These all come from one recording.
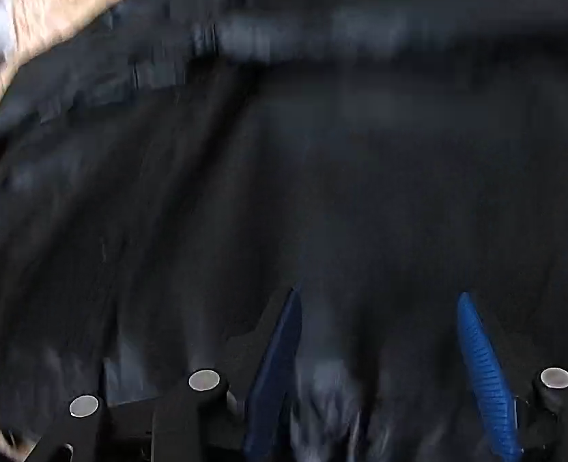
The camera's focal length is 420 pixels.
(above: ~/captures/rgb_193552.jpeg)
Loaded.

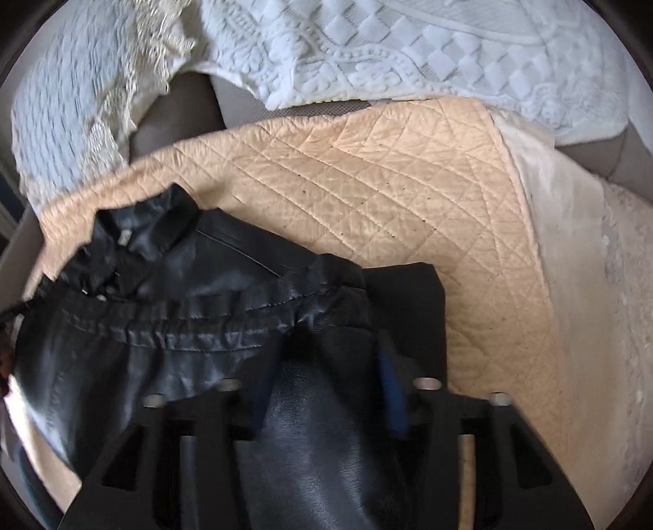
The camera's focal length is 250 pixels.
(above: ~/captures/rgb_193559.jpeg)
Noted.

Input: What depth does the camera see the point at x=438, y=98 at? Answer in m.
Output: I'd estimate 0.19 m.
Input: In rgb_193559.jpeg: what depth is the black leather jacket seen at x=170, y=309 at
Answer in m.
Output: Around 0.16 m.
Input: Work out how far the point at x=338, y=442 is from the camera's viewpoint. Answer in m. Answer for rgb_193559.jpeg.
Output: That's 0.08 m.
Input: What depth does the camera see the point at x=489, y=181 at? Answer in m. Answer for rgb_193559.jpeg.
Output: It's 0.17 m away.
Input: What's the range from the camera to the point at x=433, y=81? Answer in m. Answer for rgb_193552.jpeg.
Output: About 0.17 m.
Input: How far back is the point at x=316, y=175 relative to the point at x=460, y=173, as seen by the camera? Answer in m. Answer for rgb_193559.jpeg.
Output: Looks like 0.05 m.
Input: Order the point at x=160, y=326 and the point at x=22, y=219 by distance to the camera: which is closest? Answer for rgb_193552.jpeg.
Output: Closer: the point at x=160, y=326
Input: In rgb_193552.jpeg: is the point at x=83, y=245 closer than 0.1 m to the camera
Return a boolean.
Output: False
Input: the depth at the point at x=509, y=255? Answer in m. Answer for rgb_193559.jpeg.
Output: The depth is 0.15 m.
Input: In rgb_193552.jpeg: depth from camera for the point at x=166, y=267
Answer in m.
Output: Around 0.16 m.
